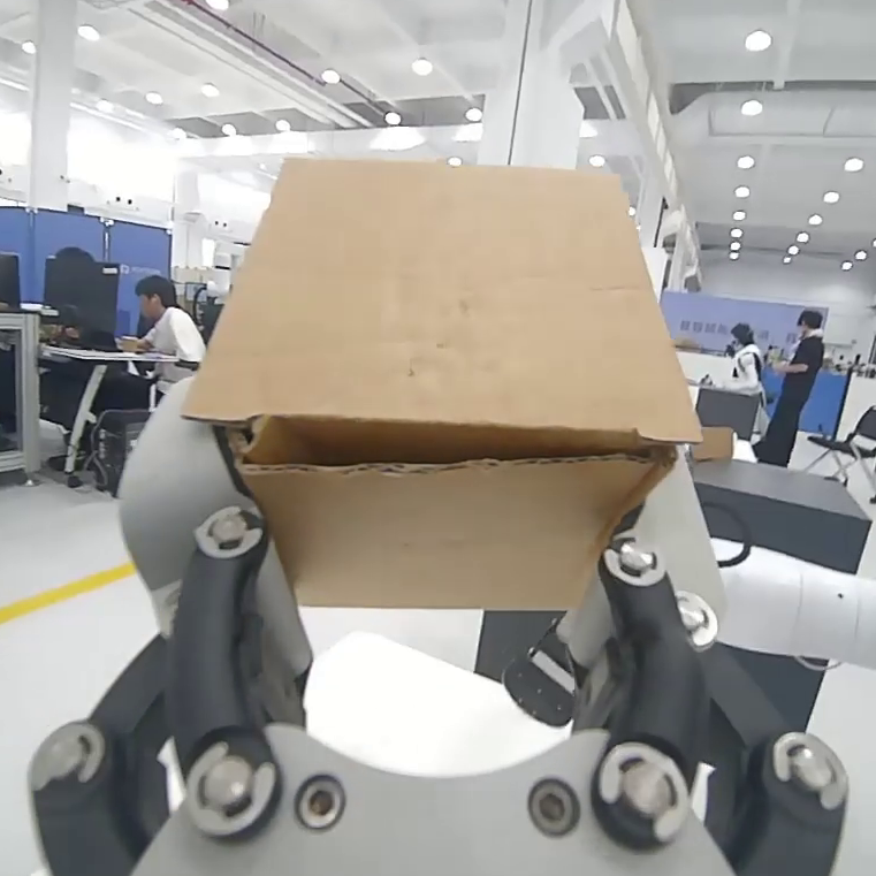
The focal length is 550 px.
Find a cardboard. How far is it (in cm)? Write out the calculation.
Location: (441, 364)
Edges: (194, 380), (688, 388)
Size in pixels = sqrt((688 - 194)**2 + (388 - 380)**2) = 494 px
Real size ~ 8.4 cm
Depth = focal length * real size / size in pixels = 550 * 8.4 / 494 = 9.4 cm
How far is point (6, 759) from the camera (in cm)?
126.5
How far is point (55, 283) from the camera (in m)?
2.861
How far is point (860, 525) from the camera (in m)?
1.015
